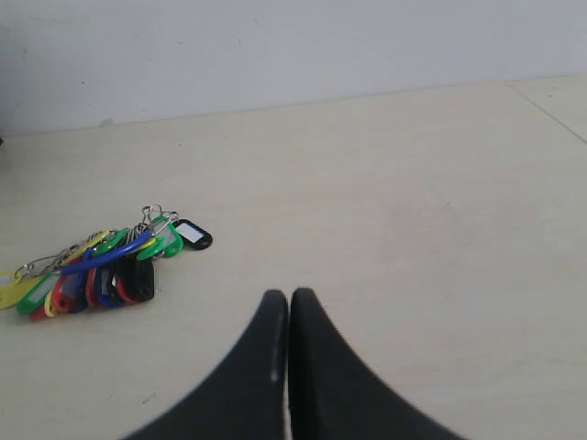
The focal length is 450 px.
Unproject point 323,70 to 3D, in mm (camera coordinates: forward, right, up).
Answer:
(644, 44, 187)

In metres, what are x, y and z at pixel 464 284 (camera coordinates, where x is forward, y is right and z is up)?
(0.352, 0.133, -0.064)

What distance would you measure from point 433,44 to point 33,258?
55.7 cm

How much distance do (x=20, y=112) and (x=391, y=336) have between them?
60.9 centimetres

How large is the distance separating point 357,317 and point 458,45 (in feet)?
1.532

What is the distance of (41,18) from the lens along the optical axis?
0.580 metres

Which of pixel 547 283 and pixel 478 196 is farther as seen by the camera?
pixel 478 196

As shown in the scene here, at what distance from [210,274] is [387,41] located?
0.422 meters

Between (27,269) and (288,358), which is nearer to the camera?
(288,358)

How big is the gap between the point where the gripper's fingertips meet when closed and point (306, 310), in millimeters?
20

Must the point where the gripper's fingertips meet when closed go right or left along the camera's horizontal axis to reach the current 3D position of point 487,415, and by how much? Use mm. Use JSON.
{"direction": "right", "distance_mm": 114}

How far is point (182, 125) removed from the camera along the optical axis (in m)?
0.653

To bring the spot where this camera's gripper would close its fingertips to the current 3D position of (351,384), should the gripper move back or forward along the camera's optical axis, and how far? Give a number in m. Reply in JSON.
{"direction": "back", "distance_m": 0.046}

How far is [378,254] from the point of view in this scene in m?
0.390

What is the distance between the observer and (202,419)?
0.063 meters

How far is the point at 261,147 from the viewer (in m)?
0.575

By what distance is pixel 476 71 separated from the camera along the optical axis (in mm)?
663

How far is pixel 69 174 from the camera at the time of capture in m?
0.559

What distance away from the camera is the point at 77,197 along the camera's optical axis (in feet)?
1.683

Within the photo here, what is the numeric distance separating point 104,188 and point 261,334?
485 millimetres

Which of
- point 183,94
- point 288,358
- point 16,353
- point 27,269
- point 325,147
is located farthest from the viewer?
point 183,94

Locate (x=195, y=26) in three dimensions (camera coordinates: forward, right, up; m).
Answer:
(0.598, -0.127, 0.231)

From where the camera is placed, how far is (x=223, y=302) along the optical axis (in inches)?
14.23

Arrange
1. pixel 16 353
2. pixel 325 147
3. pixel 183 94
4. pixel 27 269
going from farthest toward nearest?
pixel 183 94 → pixel 325 147 → pixel 27 269 → pixel 16 353

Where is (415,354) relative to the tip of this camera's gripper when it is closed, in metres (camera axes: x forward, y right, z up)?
(0.185, 0.083, -0.071)

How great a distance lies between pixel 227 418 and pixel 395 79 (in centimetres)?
65.2
